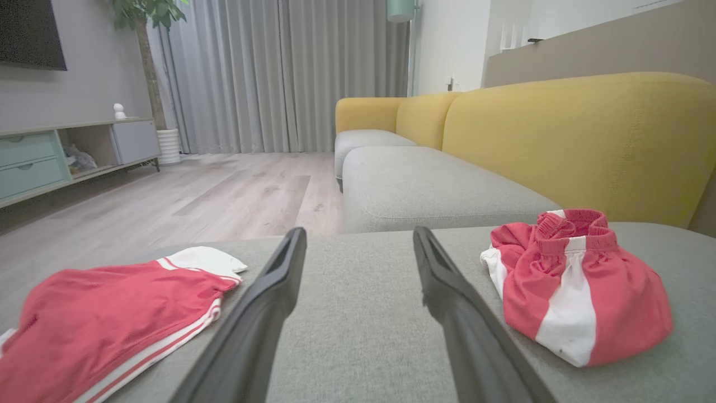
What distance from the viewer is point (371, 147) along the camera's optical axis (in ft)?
4.881

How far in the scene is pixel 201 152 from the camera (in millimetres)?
3478

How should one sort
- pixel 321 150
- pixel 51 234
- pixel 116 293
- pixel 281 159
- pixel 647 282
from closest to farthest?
pixel 647 282, pixel 116 293, pixel 51 234, pixel 281 159, pixel 321 150

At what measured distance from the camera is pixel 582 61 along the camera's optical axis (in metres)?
1.032

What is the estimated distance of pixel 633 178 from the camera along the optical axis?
0.620m

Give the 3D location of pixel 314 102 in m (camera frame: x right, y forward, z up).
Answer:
(-0.552, 3.433, 1.407)

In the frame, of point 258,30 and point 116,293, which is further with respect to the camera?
point 258,30

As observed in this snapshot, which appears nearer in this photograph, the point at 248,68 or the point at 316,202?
the point at 316,202

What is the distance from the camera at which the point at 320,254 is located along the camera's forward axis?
392 mm

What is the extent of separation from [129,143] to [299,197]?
1.533 metres

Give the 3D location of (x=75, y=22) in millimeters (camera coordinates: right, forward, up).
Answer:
(-2187, 1953, 1488)

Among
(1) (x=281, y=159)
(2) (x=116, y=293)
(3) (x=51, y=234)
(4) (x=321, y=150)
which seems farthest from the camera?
(4) (x=321, y=150)

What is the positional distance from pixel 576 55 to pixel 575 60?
17mm

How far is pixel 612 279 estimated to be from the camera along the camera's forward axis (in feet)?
0.772

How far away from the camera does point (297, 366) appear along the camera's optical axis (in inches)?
8.74

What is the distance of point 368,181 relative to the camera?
2.949ft

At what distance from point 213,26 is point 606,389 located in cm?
408.6

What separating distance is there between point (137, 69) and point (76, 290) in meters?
3.430

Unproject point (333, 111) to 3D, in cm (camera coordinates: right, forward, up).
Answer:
(-31.8, 349.6, 130.9)

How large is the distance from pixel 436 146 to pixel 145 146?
240.1cm

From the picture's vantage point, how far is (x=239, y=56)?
317.8 centimetres

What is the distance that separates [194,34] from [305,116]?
1.523 meters

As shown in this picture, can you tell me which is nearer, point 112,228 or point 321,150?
point 112,228
